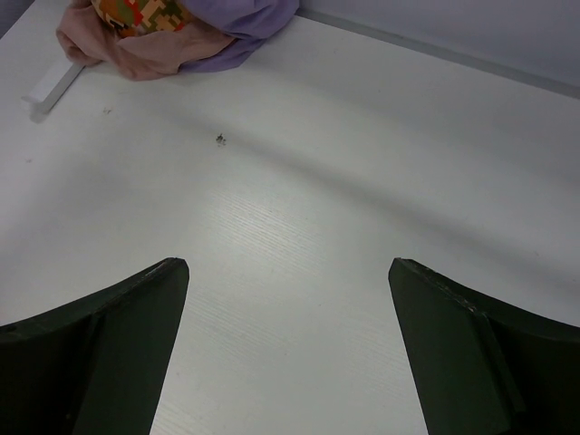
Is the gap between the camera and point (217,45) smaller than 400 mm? No
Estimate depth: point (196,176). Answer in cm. 50.1 cm
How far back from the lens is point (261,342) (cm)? 41.6 cm
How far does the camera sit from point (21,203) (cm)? 51.4 cm
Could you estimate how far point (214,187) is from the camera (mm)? 492 mm
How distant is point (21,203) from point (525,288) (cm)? 67.9 cm
